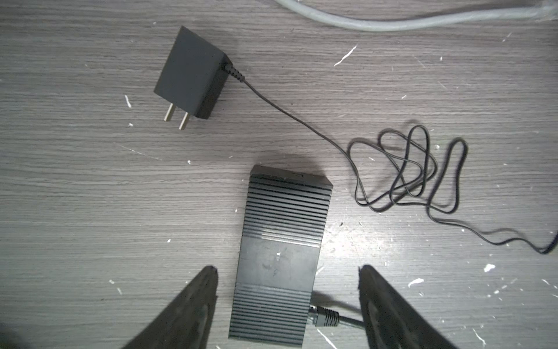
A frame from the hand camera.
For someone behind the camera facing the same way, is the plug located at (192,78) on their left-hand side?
Yes
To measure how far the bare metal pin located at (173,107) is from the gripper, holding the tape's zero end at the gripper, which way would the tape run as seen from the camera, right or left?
Left
